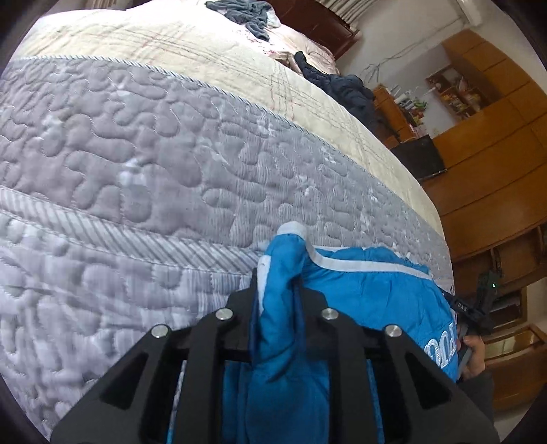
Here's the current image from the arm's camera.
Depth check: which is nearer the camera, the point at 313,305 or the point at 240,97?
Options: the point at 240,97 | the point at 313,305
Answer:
the point at 313,305
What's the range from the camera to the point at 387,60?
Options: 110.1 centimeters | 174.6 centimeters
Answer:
174.6 centimeters
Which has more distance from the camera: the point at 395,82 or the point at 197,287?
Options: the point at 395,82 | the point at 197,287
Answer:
the point at 395,82
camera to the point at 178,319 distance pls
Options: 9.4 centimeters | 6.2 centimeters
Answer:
9.4 centimeters
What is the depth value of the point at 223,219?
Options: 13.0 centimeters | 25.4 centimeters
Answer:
13.0 centimeters
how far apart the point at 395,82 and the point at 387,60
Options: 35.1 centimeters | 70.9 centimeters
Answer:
35.1 centimeters
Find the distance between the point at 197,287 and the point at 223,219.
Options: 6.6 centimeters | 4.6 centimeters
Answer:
4.6 centimeters
